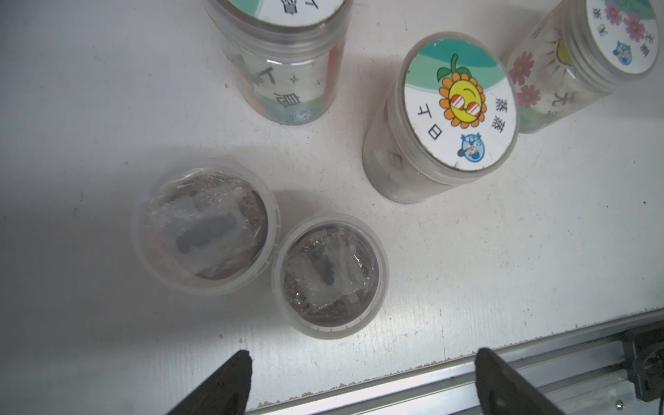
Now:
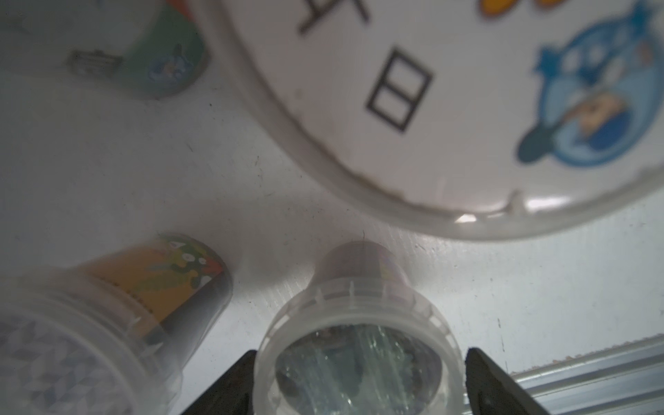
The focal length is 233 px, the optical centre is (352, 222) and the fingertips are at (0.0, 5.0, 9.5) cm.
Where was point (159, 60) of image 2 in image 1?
[306, 109]
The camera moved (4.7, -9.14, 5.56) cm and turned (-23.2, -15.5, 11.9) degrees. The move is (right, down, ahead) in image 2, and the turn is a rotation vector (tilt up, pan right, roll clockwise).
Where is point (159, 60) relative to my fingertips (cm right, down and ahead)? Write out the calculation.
Same point in image 1: (306, 109)
Lens distortion: small
With the camera's turn undone = (306, 109) rotated by (23.2, 15.5, -11.9) degrees = (324, -27)
Parallax in x = 324 - 159 = 165 px
Pixels from centre = 324 - 352 = -28 px
Depth = (focal length * move right - pixels from centre * move ahead) / parallax = (233 * 4.7 - (-28) * 5.56) / 165 = (1095.1 - (-155.68)) / 165 = 1250.78 / 165 = 7.6 cm
Right of the camera: about -6.4 cm
Down from the camera: about -5.0 cm
From the fingertips = (right, down, depth) - fingertips = (-6.4, -5.0, 7.6) - (0.0, 5.0, 9.5) = (-6.4, -10.0, -1.9) cm
Is that point where the fingertips would close? no
